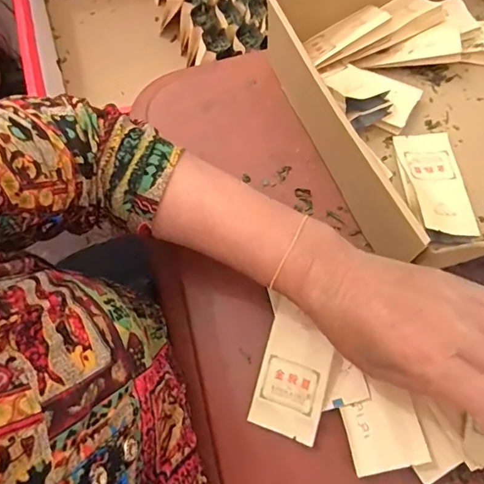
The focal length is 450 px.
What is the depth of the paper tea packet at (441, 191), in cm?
39.6
